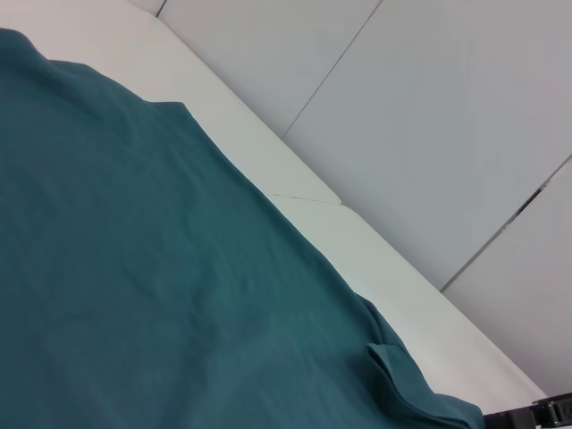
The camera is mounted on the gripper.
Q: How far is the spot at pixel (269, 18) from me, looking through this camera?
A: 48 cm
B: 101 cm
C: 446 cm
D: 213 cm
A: B
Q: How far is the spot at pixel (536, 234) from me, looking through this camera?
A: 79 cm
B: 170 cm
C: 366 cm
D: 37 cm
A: A
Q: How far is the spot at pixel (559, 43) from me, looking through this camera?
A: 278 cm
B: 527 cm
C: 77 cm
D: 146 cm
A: C
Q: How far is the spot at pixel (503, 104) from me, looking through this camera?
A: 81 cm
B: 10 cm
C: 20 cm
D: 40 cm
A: A
